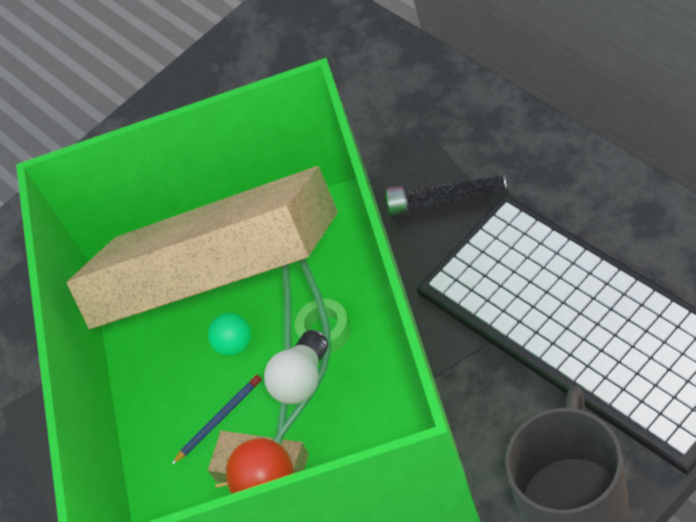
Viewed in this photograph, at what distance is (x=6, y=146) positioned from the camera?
7.723ft

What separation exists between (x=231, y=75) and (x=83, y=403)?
1.508ft

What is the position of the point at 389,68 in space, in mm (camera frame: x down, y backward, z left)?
(-204, -1437, -44)

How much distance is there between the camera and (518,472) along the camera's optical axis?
3.607 ft

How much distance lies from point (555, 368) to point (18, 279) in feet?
1.853

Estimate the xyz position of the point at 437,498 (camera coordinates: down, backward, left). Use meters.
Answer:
(0.189, -1.075, -0.071)

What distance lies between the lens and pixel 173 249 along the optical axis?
1.143m

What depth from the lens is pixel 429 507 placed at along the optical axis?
1.084m

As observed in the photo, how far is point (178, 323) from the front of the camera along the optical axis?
4.298ft

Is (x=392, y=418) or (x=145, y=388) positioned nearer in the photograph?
(x=392, y=418)

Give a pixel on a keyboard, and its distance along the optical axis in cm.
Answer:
(578, 324), 119.2 cm

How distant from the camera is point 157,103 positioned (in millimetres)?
1485

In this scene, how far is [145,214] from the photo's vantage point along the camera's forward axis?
1.329m

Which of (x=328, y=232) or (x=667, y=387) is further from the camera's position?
(x=328, y=232)

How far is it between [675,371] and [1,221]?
2.367 ft

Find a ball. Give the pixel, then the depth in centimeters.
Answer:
[229, 334], 124.5 centimeters

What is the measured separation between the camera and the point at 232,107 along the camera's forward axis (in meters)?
1.241

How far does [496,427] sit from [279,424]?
7.39 inches

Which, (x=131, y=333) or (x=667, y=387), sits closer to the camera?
(x=667, y=387)
